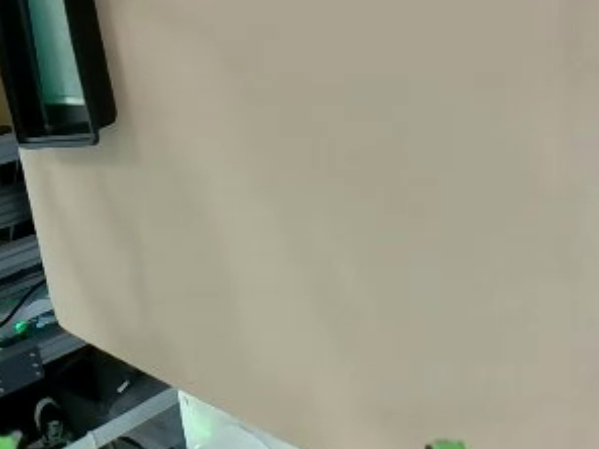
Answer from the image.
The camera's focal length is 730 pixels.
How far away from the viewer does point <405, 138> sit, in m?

Approximately 0.37 meters.

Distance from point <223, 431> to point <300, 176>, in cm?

About 46 centimeters, straight-line.

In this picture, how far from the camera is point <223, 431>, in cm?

The depth is 80 centimeters.

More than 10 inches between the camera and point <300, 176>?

Yep

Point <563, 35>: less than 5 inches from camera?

Nope

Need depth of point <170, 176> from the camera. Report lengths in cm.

51 centimeters from the camera.

